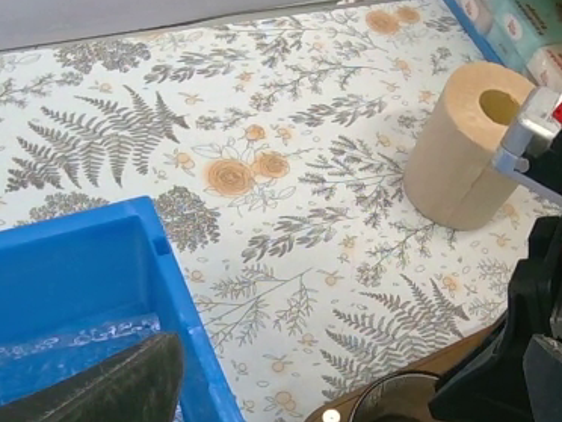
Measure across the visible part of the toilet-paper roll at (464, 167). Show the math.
Physical size ~ 14.5 cm
Edges: (437, 222), (512, 72)
Apparent size = sqrt((512 - 437)**2 + (222 - 72)**2) = 168 px
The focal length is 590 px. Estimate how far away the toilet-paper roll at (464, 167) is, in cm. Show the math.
Depth = focal length * physical size / apparent size = 590 * 14.5 / 168 = 50.9 cm
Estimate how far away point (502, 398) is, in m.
0.286
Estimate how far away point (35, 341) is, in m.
0.402
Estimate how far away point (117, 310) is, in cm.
42.2
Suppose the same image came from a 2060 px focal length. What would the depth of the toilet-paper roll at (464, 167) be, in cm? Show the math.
Depth = focal length * physical size / apparent size = 2060 * 14.5 / 168 = 177.8 cm
